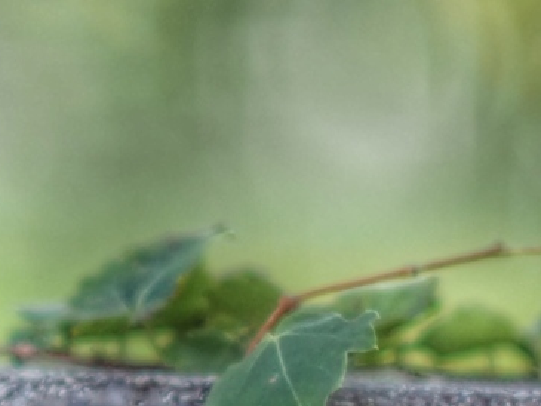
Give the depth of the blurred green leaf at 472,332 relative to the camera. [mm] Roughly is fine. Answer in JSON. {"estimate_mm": 427}
